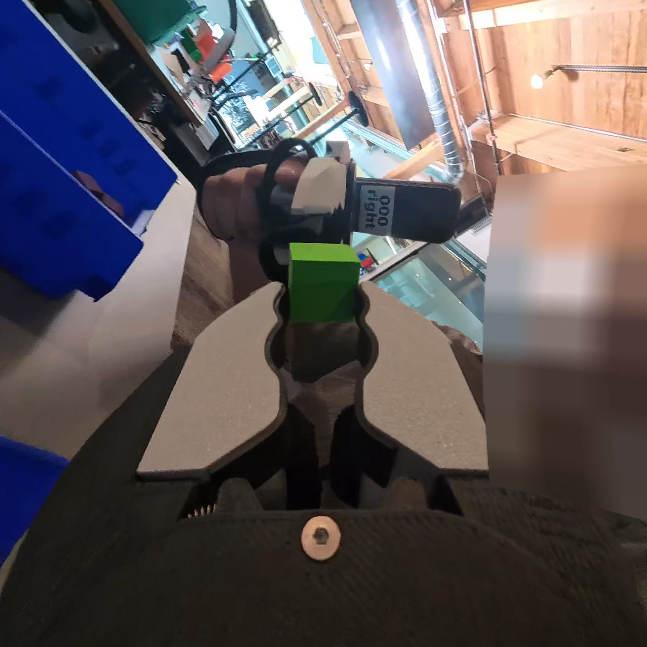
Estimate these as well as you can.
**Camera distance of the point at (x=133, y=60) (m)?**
Along the camera's viewing axis, the point at (x=133, y=60) is 1.45 m out.

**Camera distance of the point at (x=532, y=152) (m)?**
Along the camera's viewing axis, the point at (x=532, y=152) is 3.24 m out.

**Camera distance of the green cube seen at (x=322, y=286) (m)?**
Along the camera's viewing axis, the green cube seen at (x=322, y=286) is 0.12 m out.

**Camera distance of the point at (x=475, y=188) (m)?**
Along the camera's viewing axis, the point at (x=475, y=188) is 4.43 m out.

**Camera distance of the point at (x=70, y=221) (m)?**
Along the camera's viewing axis, the point at (x=70, y=221) is 0.24 m out.

